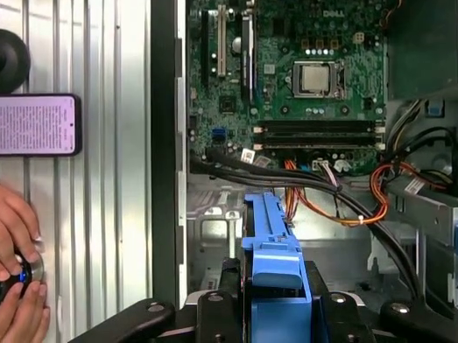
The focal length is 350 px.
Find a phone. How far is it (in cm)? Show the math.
Pixel: (26, 124)
Edges: (25, 94), (25, 156)
Span in pixels = 156 − 94 = 62 px
True span ≈ 7.7 cm
Distance = focal length × true span ÷ span in pixels = 350 × 7.7 ÷ 62 = 43.5 cm
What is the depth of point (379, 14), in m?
0.432
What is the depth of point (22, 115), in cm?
43.1
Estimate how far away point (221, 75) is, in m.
0.423
